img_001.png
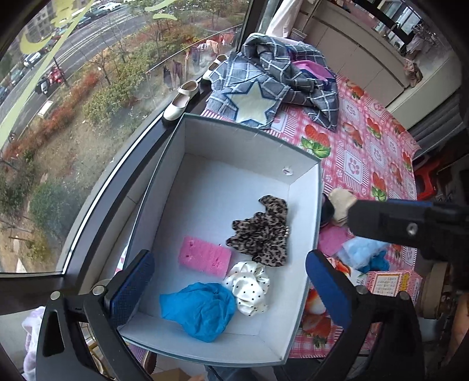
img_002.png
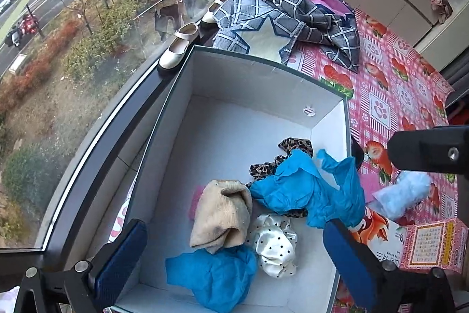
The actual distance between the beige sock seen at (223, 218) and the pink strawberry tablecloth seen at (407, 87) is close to 658 millimeters.
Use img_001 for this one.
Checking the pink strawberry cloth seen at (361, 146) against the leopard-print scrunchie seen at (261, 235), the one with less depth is the leopard-print scrunchie.
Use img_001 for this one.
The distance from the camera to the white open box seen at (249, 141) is 244 millimeters.
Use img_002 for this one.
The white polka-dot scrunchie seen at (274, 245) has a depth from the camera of 206 millimeters.
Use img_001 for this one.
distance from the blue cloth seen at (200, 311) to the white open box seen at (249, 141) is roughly 232 millimeters
